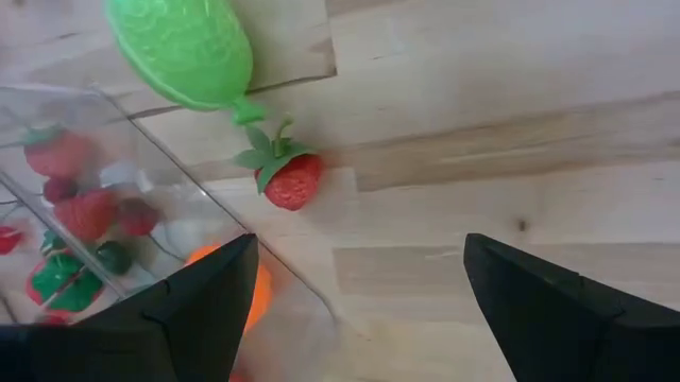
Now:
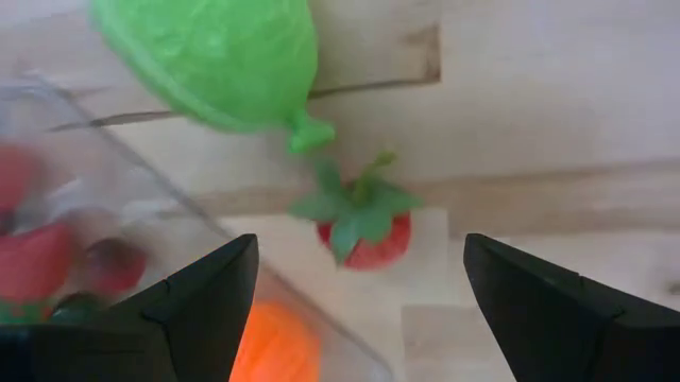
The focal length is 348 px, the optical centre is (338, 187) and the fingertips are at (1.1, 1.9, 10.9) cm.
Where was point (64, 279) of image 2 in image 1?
[105, 229]
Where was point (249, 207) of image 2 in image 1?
[224, 173]
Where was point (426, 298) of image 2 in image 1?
[349, 240]
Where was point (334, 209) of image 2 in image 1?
[262, 161]
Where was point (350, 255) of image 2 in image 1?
[266, 188]
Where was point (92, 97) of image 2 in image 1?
[126, 98]
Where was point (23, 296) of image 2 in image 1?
[78, 239]
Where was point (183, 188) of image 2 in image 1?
[182, 161]
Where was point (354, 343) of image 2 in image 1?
[301, 280]
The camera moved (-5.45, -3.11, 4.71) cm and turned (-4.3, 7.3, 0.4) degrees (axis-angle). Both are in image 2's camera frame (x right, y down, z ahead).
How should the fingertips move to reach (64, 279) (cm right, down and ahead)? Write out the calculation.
Match in image 1: (105, 229)
Lens distortion: small
Without the rotation = (105, 229) rotated by (4.3, -7.3, -0.4) degrees = (37, 208)
Shift in y = 208 - 279 = -71 px
Pixels from centre = 208 - 187 = 21 px
Depth = (focal length · move down - pixels from centre · move ahead) / shift = (348 · (-3.11) - 21 · 4.71) / (-71) = (-1082.28 - 98.91) / (-71) = -1181.19 / (-71) = 16.6 cm
Right of the camera ≈ -13.3 cm
Down from the camera ≈ 4.5 cm
From the fingertips = (right, down, depth) - fingertips = (-13.3, 4.5, 16.6) - (1.1, 1.9, 10.9) = (-14.4, 2.6, 5.7) cm
Between the fingers? no
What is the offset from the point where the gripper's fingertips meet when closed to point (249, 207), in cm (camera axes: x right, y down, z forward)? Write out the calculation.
Match in image 1: (224, 173)
Lens distortion: small
Without the rotation = (224, 173) rotated by (4.3, -7.3, -0.4) degrees = (171, 146)
Shift in x = 171 - 249 = -78 px
Pixels from centre = 171 - 338 = -167 px
Depth = (focal length · move right - pixels from centre · move ahead) / shift = (348 · (-5.45) - (-167) · 4.71) / (-78) = (-1896.6 - (-786.57)) / (-78) = -1110.03 / (-78) = 14.2 cm
Right of the camera = (x - centre x) · depth / focal length = (249 - 338) · 14.2 / 348 = -3.6 cm
Down from the camera = (y - centre y) · depth / focal length = (207 - 187) · 14.2 / 348 = 0.8 cm
From the fingertips = (right, down, depth) - fingertips = (-3.6, 0.8, 14.2) - (1.1, 1.9, 10.9) = (-4.7, -1.1, 3.3) cm
Between the fingers? no
